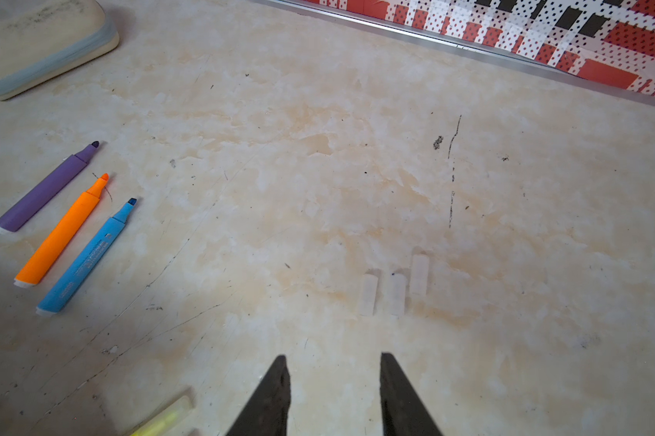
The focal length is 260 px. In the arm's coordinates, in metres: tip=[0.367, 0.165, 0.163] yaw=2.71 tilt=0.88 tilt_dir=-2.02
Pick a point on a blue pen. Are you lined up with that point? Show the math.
Blue pen: at (88, 258)
Where the gripper would land, going straight down: (331, 359)
Error right in the picture ≈ -0.238 m
Error up in the picture ≈ 0.082 m
Picture right, in the arm's axes = (cos(yaw), sin(yaw)) = (cos(2.71), sin(2.71)) = (-0.908, 0.418)
Picture up, in the arm's axes = (-sin(yaw), cos(yaw)) = (-0.418, -0.908)
Move = error right × picture right + error up × picture up = -0.238 × (-0.908, 0.418) + 0.082 × (-0.418, -0.908) = (0.182, -0.174) m
New position = tip + move = (0.367, 0.165) + (0.182, -0.174) = (0.549, -0.009) m
Length of the move = √(0.182² + (-0.174)²) = 0.252 m
Lined up (within 0.02 m)? 0.252 ≥ 0.02, so no
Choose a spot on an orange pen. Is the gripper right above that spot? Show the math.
Orange pen: at (62, 230)
Where the gripper would land, going straight down: (331, 359)
Error right in the picture ≈ -0.272 m
Error up in the picture ≈ 0.108 m
Picture right, in the arm's axes = (cos(yaw), sin(yaw)) = (cos(2.71), sin(2.71)) = (-0.908, 0.418)
Picture up, in the arm's axes = (-sin(yaw), cos(yaw)) = (-0.418, -0.908)
Move = error right × picture right + error up × picture up = -0.272 × (-0.908, 0.418) + 0.108 × (-0.418, -0.908) = (0.202, -0.212) m
New position = tip + move = (0.367, 0.165) + (0.202, -0.212) = (0.569, -0.047) m
Length of the move = √(0.202² + (-0.212)²) = 0.293 m
Lined up (within 0.02 m)? 0.293 ≥ 0.02, so no
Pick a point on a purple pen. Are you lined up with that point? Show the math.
Purple pen: at (47, 187)
Where the gripper would land, going straight down: (331, 359)
Error right in the picture ≈ -0.307 m
Error up in the picture ≈ 0.153 m
Picture right, in the arm's axes = (cos(yaw), sin(yaw)) = (cos(2.71), sin(2.71)) = (-0.908, 0.418)
Picture up, in the arm's axes = (-sin(yaw), cos(yaw)) = (-0.418, -0.908)
Move = error right × picture right + error up × picture up = -0.307 × (-0.908, 0.418) + 0.153 × (-0.418, -0.908) = (0.215, -0.267) m
New position = tip + move = (0.367, 0.165) + (0.215, -0.267) = (0.582, -0.102) m
Length of the move = √(0.215² + (-0.267)²) = 0.343 m
Lined up (within 0.02 m)? 0.343 ≥ 0.02, so no
